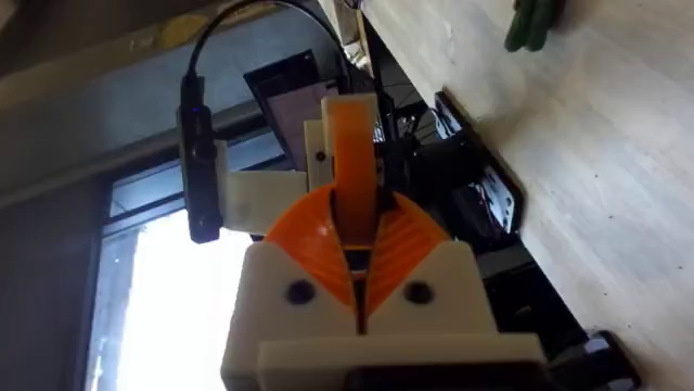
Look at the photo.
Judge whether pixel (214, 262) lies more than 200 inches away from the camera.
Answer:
No.
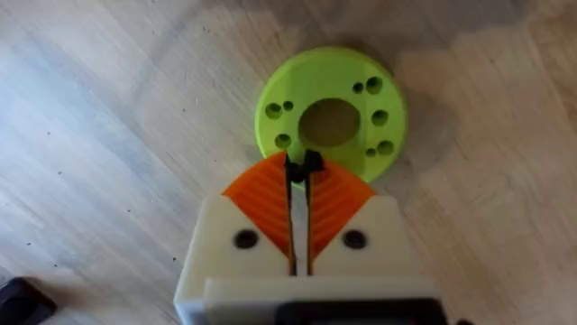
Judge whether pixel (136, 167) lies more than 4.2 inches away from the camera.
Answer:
Yes.
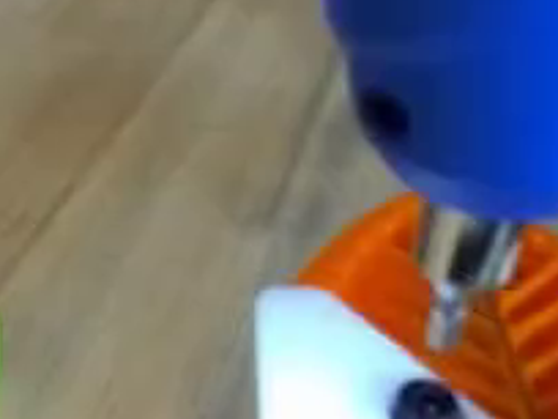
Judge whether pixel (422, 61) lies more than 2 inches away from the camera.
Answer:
Yes.
